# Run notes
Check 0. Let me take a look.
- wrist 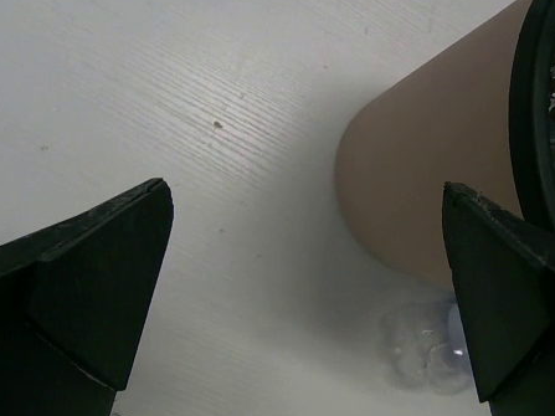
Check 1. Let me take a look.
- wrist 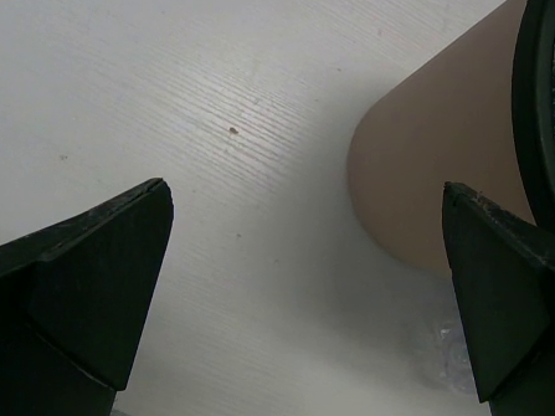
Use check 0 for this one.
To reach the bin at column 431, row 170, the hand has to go right.
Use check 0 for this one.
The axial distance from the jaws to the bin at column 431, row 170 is 67 millimetres.
